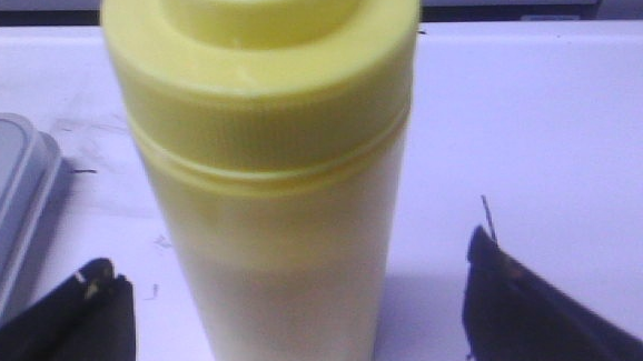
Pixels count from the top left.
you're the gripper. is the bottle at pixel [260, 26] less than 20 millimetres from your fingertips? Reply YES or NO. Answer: NO
